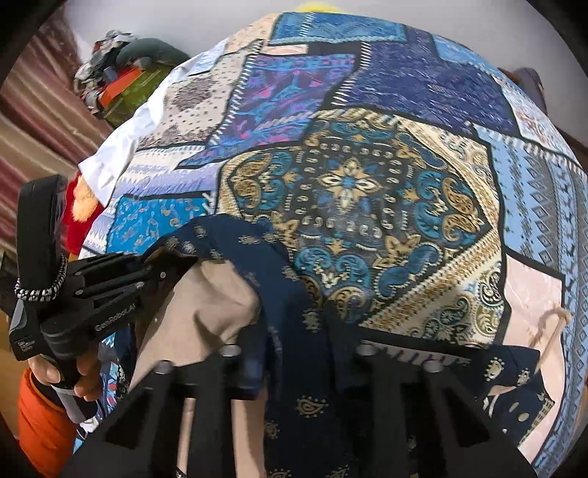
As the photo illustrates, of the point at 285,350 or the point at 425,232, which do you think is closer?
the point at 285,350

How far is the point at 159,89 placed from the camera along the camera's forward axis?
1.491 feet

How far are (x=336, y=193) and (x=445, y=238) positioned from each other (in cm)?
7.6

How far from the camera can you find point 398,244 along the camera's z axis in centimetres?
12.6

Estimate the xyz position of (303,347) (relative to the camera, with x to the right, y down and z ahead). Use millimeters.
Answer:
(3, 48, 101)

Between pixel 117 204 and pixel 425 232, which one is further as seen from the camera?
pixel 117 204

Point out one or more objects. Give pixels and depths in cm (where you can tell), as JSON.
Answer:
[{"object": "navy paisley garment", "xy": [294, 279]}, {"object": "patchwork bedspread", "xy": [368, 191], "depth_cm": 13.6}]

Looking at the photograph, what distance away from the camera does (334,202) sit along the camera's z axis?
142 mm

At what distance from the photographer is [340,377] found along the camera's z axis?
71mm

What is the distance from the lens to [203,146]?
299mm

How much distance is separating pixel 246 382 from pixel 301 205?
114 millimetres

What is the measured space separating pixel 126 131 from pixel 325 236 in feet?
2.044

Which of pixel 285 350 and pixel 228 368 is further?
pixel 285 350

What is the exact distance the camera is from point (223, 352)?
0.265 feet

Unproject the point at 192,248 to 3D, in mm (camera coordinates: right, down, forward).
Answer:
(-76, 1, 151)

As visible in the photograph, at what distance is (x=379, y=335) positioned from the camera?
0.123 meters

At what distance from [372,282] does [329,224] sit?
45 millimetres

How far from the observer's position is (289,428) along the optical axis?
7.7cm
